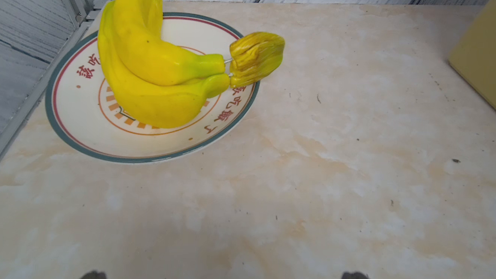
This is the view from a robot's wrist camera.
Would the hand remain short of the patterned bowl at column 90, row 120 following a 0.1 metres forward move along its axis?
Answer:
Yep.
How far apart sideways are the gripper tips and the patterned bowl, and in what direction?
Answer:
Left: 0.108 metres.
